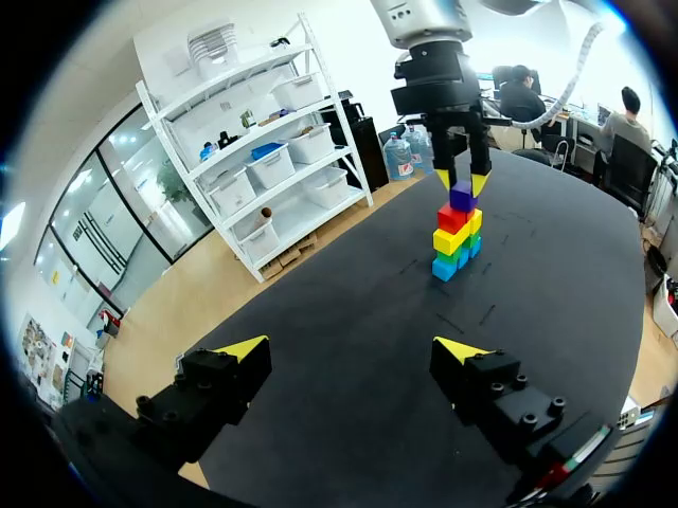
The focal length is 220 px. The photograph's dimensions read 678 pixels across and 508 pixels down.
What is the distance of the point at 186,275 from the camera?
6.767ft

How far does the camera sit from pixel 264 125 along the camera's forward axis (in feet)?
3.88

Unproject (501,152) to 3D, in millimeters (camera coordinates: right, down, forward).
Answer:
(548, -380, 596)

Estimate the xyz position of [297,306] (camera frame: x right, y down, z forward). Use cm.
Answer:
(-9.6, 8.8, 40.0)

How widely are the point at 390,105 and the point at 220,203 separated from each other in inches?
77.56

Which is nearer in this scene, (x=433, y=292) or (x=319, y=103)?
(x=433, y=292)

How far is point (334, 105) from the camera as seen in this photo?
1283 millimetres

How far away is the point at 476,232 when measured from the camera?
0.32 metres

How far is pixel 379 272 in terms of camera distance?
1.313 ft

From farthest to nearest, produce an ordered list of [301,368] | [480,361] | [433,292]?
[433,292] > [301,368] > [480,361]

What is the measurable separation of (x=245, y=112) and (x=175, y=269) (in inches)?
89.96

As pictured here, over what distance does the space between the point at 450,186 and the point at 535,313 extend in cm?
23.3

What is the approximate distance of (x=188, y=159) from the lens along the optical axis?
125.0 cm

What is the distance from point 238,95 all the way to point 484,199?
1793 millimetres

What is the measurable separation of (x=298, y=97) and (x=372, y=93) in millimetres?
1107

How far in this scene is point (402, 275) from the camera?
0.38 m

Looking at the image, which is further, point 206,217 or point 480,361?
point 206,217

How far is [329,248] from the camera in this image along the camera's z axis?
1.605 ft

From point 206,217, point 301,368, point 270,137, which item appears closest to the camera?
point 301,368

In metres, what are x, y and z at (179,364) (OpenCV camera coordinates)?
(-0.397, 0.248, 0.366)

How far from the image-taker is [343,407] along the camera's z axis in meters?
0.25

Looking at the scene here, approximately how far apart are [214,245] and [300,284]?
7.986 feet
